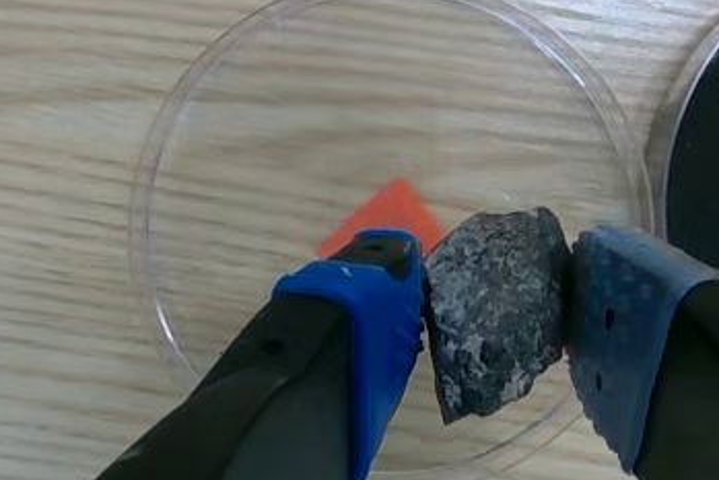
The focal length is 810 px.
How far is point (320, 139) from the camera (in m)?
0.152
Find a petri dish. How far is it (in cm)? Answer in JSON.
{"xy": [353, 85], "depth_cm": 15.1}
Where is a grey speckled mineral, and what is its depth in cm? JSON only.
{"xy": [495, 316], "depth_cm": 13.6}
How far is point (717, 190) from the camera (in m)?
0.155
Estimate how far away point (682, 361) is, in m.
0.111
